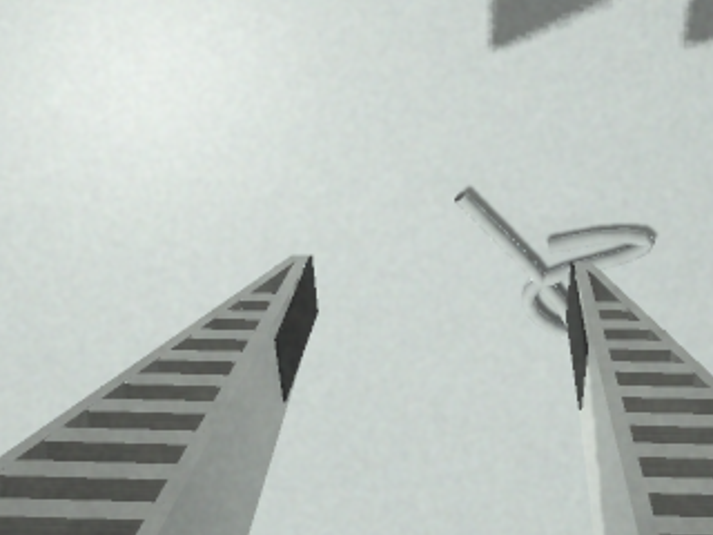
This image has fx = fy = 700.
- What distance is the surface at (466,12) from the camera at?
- 0.234 m
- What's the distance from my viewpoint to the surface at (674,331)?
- 0.303 m
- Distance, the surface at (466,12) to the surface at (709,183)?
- 0.121 m
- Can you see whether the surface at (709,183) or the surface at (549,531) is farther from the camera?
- The surface at (549,531)
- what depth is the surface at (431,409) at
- 0.341 m
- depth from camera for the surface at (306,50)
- 0.249 m
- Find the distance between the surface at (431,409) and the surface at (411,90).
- 0.158 m
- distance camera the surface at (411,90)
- 0.253 m
